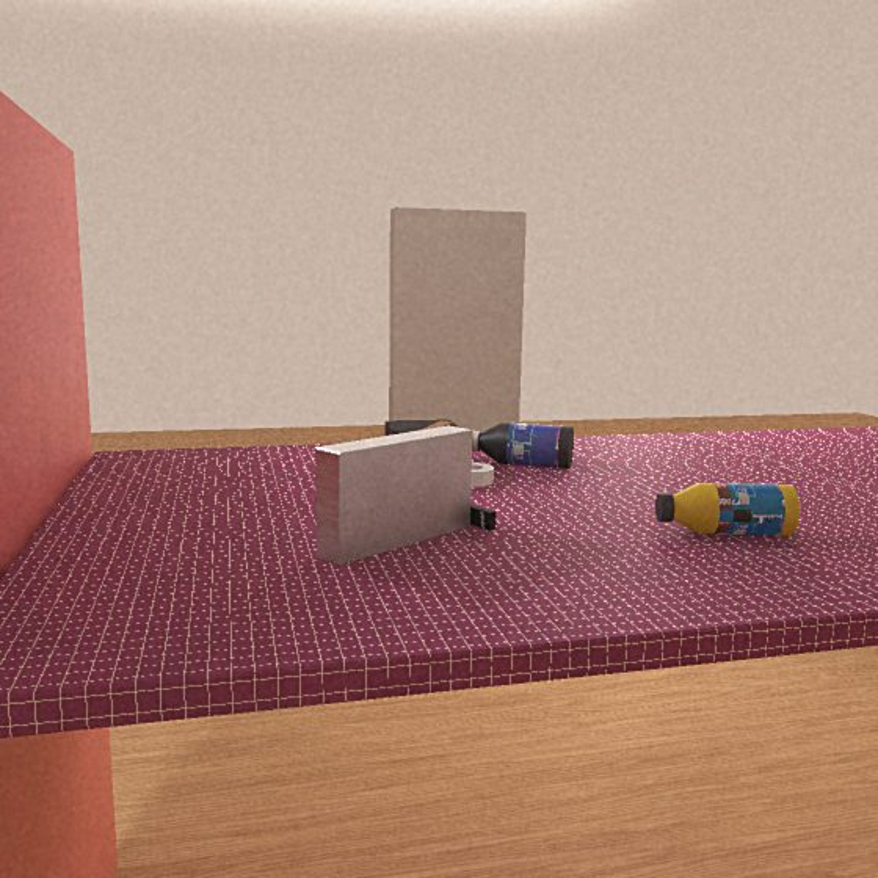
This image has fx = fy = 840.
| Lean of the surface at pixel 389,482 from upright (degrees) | 0 |
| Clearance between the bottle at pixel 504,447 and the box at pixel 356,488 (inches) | 11 |
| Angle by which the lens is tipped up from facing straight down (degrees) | 79 |
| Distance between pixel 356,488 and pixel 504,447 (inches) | 18 |
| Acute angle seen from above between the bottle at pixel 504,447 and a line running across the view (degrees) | 16 |
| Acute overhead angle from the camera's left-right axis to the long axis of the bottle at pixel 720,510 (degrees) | 1 |
